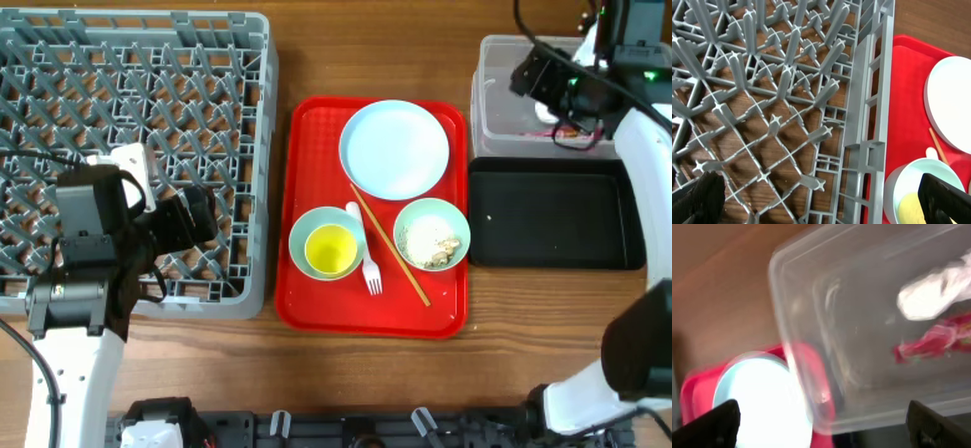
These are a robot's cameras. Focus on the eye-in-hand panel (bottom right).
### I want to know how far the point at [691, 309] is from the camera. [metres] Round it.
0.40 metres

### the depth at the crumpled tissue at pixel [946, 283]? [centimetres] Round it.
20 centimetres

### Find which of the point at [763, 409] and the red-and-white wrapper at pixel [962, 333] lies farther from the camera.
the point at [763, 409]

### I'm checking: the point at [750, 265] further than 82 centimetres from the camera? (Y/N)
N

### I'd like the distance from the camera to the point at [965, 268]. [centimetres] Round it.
19 centimetres

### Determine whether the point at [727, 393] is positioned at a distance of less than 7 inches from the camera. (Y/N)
N

